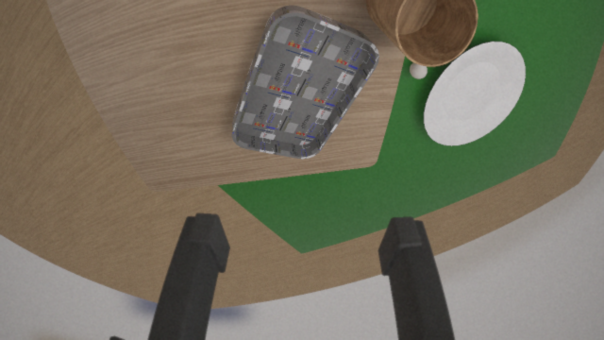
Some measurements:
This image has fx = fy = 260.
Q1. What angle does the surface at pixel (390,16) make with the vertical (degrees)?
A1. 0°

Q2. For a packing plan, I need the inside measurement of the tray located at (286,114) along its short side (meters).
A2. 0.12 m

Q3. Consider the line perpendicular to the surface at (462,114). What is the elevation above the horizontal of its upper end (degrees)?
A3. 90°

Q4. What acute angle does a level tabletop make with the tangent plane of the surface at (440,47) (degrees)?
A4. 90°

